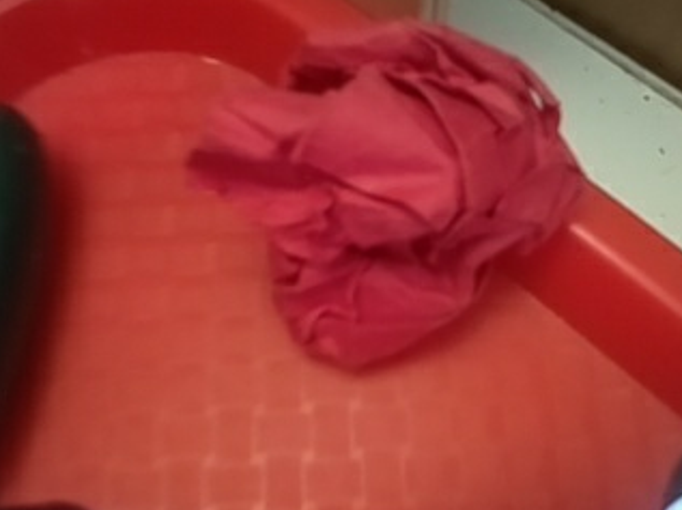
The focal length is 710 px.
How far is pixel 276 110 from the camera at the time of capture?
3.64 inches

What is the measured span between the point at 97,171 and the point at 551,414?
0.10 meters

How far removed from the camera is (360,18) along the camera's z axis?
0.14 m

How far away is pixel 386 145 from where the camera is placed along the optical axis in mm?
88

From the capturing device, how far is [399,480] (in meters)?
0.12

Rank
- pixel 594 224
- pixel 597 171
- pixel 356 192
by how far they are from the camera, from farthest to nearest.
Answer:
pixel 597 171 → pixel 594 224 → pixel 356 192

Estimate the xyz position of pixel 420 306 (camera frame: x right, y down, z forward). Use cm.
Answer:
(1.2, 0.8, 10.8)

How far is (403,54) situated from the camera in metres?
0.11

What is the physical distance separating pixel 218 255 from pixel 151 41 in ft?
0.17

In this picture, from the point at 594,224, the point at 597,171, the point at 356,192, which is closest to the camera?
the point at 356,192

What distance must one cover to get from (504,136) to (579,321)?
0.152 ft

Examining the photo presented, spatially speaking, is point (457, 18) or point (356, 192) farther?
point (457, 18)

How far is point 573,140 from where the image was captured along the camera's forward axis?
147mm

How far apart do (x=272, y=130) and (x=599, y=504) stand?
8.1cm

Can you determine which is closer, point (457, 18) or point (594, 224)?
point (594, 224)

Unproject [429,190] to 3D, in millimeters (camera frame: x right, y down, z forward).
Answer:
(11, -8, 87)

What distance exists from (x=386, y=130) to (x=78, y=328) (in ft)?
0.25

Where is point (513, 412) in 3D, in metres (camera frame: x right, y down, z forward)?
(0.030, 0.028, 0.122)

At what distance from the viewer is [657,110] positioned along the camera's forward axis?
0.15 m

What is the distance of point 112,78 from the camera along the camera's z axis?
0.16 metres

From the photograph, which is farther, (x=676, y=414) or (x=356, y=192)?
(x=676, y=414)

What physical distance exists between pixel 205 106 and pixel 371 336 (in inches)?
2.63

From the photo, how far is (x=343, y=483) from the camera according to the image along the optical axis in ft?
0.39
